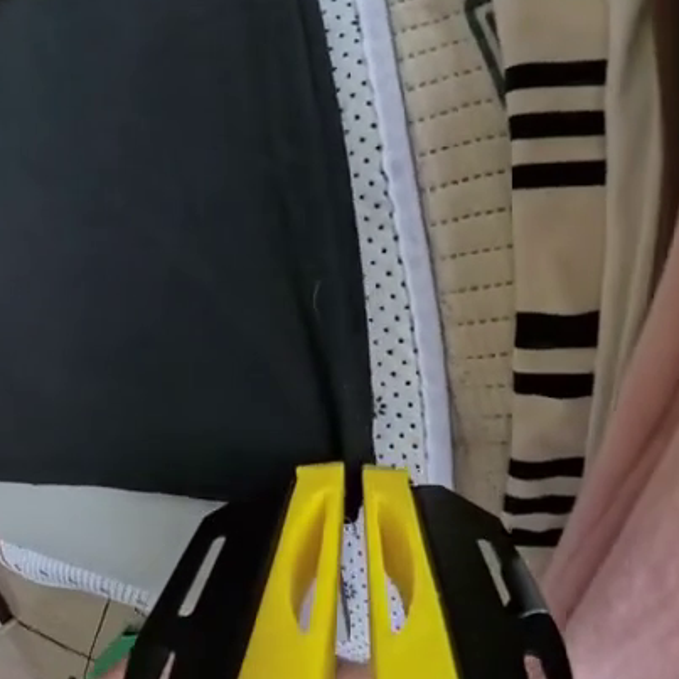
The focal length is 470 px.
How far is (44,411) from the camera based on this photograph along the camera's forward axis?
30.1 cm

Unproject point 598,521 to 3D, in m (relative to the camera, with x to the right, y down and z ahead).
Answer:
(0.079, 0.050, 0.122)

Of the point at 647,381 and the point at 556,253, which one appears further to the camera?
the point at 556,253

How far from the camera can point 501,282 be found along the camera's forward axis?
0.182 m

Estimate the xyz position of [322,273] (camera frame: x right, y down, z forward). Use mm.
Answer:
(-7, -27, 200)

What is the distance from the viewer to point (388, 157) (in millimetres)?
185

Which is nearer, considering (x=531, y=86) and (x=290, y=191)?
(x=531, y=86)

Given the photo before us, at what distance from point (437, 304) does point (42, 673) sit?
2874 millimetres

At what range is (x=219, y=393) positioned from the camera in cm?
23.4

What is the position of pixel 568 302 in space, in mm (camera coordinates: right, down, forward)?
(82, -17, 164)

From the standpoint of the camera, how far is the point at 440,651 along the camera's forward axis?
6.1cm

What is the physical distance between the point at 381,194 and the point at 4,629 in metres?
3.289

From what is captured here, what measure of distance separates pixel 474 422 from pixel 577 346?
5.6cm

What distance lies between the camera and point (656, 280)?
14.2cm

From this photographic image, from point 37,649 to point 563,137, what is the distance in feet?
10.099

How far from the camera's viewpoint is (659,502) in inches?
3.83

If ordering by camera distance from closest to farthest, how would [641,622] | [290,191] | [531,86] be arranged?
1. [641,622]
2. [531,86]
3. [290,191]

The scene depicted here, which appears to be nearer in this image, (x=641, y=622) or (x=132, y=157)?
(x=641, y=622)

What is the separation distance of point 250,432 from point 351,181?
4.91 inches

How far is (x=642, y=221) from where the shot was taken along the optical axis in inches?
5.46

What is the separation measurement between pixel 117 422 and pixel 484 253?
22.5cm

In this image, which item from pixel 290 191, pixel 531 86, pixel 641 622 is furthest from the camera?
pixel 290 191

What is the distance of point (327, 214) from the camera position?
0.194 meters
